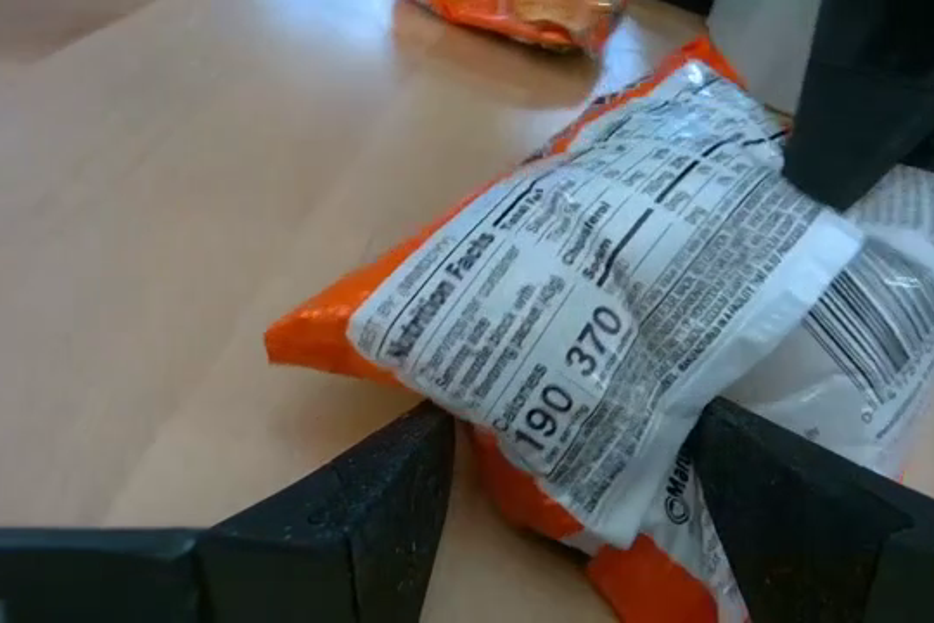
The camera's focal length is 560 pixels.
<question>I need to know whether the red Maruchan noodle packet at (x=637, y=284) is less than 1.3 centimetres from the hand's fingertips.</question>
<answer>No</answer>
